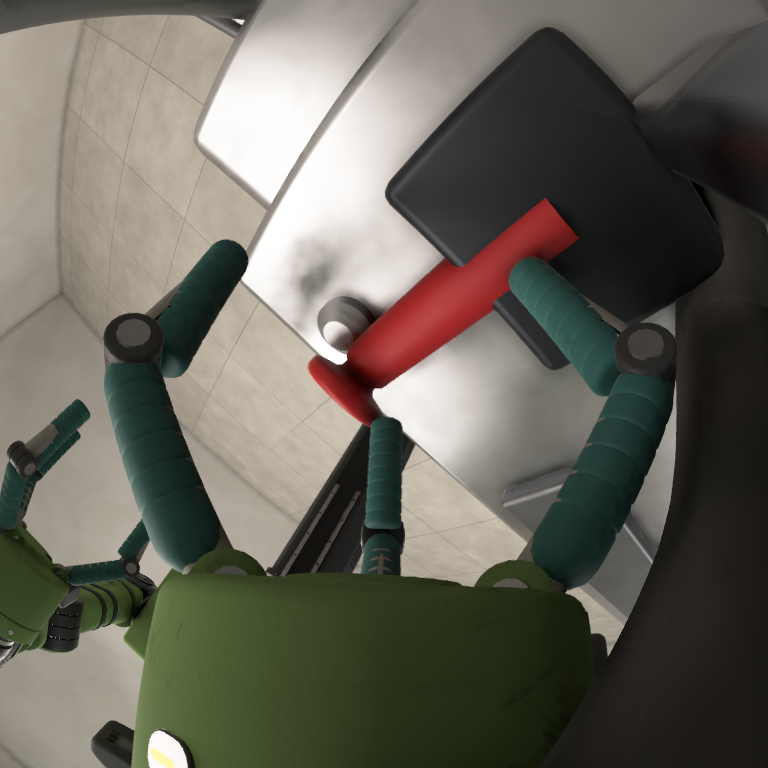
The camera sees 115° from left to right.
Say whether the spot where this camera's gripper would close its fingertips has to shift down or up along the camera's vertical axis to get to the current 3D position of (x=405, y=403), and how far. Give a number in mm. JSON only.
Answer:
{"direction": "down", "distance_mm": 30}

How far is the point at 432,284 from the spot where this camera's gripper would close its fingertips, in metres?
0.022

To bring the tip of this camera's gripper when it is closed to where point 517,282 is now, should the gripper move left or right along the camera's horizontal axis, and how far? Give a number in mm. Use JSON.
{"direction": "right", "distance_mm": 37}

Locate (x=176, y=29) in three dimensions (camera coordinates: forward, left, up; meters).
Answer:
(0.791, 0.744, 1.272)

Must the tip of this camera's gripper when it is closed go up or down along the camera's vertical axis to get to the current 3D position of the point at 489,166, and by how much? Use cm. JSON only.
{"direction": "up", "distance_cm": 4.2}

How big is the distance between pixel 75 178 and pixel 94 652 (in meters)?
2.892

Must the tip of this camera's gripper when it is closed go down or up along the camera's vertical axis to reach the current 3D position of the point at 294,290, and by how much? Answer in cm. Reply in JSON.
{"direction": "up", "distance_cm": 2.7}

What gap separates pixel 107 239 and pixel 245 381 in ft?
3.904

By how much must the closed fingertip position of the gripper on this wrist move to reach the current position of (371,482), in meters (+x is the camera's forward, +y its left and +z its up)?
(0.019, 0.006, -0.059)

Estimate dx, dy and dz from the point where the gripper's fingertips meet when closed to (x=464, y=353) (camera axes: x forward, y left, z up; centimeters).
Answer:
(4.0, -3.5, -0.6)

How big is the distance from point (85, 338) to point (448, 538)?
3013 millimetres

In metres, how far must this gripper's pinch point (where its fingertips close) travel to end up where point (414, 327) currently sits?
0.015

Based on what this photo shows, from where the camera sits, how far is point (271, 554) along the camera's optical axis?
8.482 feet

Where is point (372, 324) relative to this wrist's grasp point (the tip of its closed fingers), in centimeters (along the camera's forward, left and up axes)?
(3.4, 0.6, 0.6)

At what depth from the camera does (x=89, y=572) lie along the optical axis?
17.5 centimetres

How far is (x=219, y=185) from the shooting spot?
1188 mm

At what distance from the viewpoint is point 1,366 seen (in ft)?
5.910

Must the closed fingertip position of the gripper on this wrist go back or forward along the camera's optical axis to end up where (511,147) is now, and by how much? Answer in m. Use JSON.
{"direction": "back", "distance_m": 0.041}

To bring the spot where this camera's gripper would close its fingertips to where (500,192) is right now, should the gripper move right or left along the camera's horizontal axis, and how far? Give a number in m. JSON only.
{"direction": "right", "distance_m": 0.033}

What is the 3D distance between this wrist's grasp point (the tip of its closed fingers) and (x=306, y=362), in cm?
150.7
